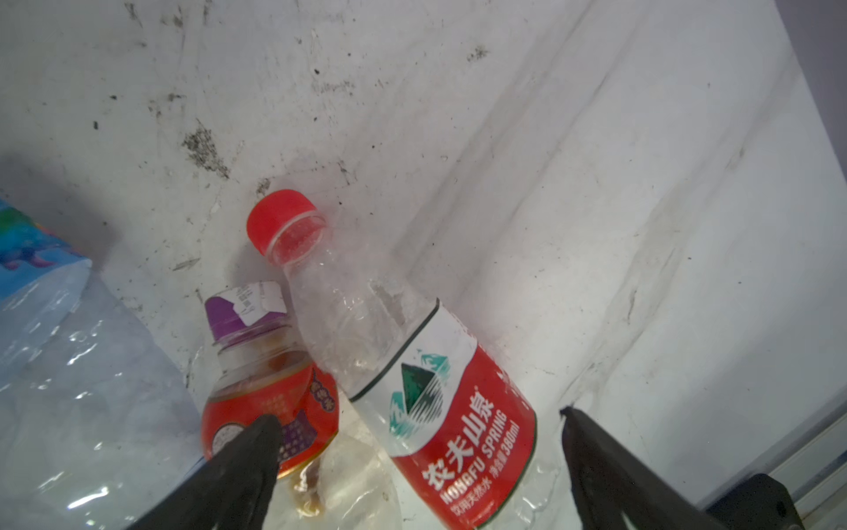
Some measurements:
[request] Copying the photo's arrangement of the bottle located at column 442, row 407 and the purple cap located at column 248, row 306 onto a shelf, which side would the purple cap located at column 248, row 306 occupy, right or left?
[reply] left
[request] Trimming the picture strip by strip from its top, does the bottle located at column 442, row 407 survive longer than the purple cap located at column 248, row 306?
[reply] yes
